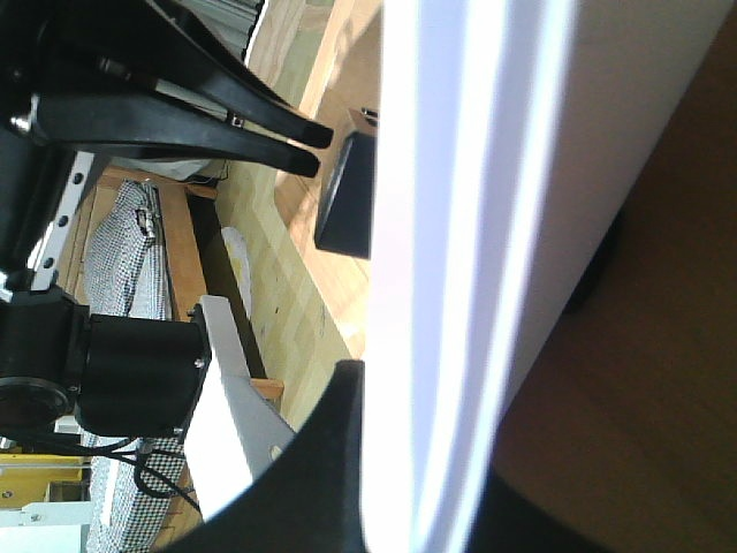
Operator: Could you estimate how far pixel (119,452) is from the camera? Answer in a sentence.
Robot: From the viewpoint of this photo, pixel (119,452) is 19.8 in away.
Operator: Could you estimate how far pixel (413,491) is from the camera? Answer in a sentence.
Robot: From the viewpoint of this photo, pixel (413,491) is 2.8 in away.
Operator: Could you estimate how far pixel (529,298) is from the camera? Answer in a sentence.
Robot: From the viewpoint of this photo, pixel (529,298) is 6.1 in away.
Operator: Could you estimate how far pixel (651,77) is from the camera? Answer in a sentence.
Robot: From the viewpoint of this photo, pixel (651,77) is 5.5 in away.
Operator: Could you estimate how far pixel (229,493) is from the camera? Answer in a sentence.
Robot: From the viewpoint of this photo, pixel (229,493) is 16.6 in away.
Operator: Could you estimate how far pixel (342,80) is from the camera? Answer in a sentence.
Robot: From the viewpoint of this photo, pixel (342,80) is 15.4 in away.
